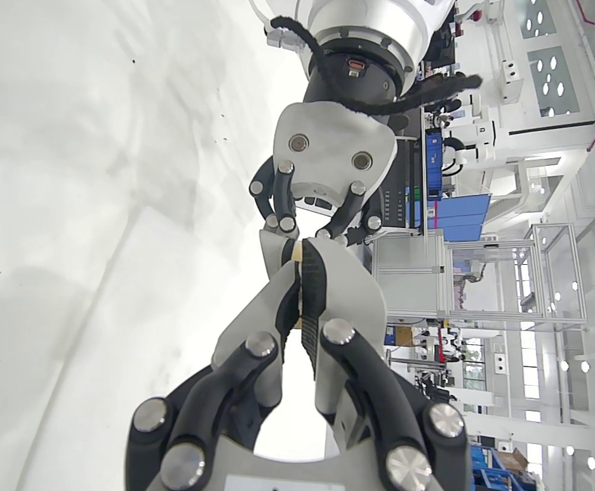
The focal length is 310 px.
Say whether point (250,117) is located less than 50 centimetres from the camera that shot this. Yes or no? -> yes
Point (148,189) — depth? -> 22.4 centimetres
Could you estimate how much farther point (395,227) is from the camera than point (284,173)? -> 263.4 centimetres
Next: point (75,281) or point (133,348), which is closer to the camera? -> point (75,281)
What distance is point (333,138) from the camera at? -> 18.5 centimetres
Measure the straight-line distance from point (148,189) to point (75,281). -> 8.5 centimetres
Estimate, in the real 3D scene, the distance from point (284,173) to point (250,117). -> 20.1 centimetres
